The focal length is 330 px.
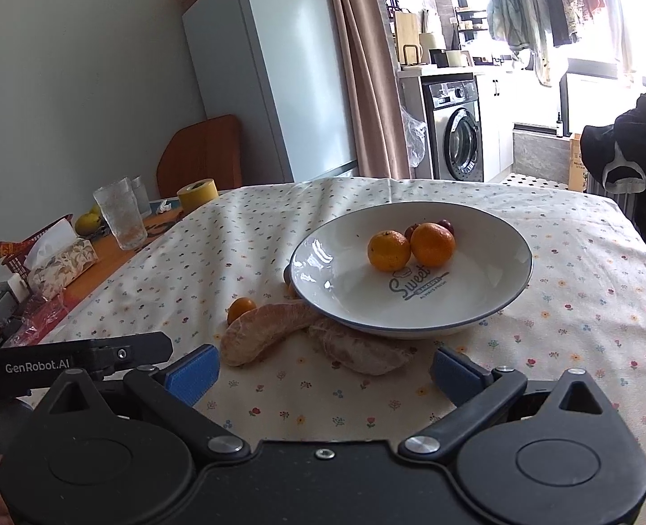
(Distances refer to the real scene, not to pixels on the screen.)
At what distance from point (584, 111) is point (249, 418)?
281.7cm

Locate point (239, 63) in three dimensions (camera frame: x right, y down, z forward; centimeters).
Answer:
(-29.4, -69.8, 99.8)

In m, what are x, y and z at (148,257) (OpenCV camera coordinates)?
(-0.262, -0.009, 0.455)

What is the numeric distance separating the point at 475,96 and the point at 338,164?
121.9 cm

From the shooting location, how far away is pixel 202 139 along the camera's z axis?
1.199 meters

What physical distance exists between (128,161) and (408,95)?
4.344ft

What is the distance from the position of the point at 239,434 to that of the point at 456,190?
430mm

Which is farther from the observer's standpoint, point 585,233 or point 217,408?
point 585,233

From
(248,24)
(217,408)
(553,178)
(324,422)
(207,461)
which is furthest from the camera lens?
(553,178)

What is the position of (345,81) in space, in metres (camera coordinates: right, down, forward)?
(0.085, -0.690, 1.149)

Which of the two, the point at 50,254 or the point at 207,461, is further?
the point at 50,254

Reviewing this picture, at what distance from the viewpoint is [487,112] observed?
1892mm

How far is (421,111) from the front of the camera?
58.82 inches

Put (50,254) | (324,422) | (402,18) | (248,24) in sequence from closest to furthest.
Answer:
(324,422) < (50,254) < (248,24) < (402,18)

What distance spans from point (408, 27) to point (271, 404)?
1818 mm

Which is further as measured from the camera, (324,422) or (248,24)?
(248,24)

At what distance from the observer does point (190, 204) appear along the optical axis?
2.003 feet

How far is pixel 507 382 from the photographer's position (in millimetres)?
78

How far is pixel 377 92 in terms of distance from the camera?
3.896 ft

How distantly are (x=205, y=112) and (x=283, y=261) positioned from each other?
1.257 m

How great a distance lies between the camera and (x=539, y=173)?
221.4cm

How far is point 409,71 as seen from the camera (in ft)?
4.539

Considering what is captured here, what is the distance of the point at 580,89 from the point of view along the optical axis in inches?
66.20
